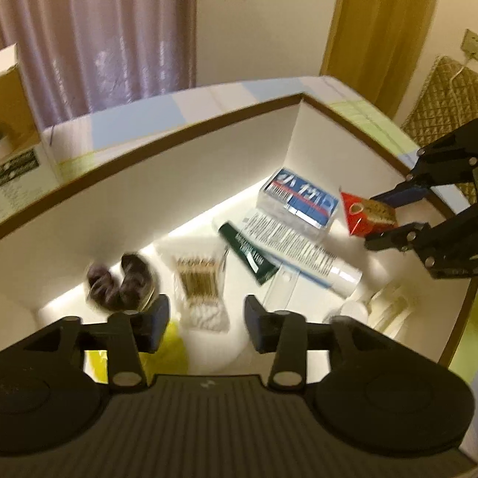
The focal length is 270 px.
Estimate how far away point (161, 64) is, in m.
1.157
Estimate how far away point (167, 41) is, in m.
1.060
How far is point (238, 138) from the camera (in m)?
0.238
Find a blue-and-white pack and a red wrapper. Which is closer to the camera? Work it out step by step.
Blue-and-white pack: pixel (289, 196), depth ≈ 27.6 cm
Red wrapper: pixel (366, 216), depth ≈ 18.5 cm
Depths: 18.5 < 27.6
Answer: red wrapper
